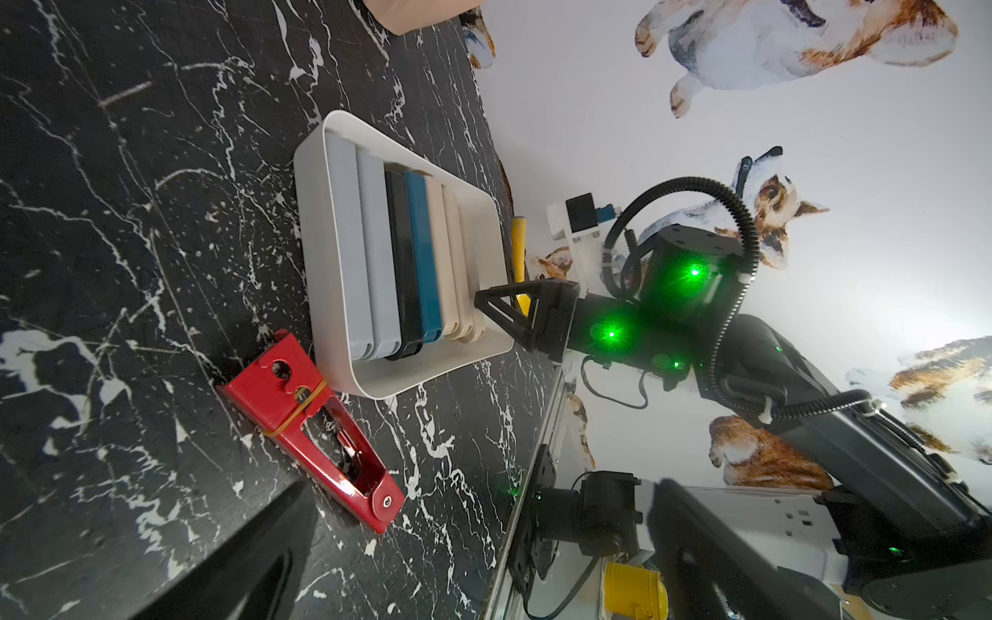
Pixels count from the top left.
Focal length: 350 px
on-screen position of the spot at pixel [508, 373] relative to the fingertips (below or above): above
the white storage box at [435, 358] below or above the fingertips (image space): above
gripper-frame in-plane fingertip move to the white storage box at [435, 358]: 5 cm left, 11 cm down
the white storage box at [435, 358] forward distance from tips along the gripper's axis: 21 cm
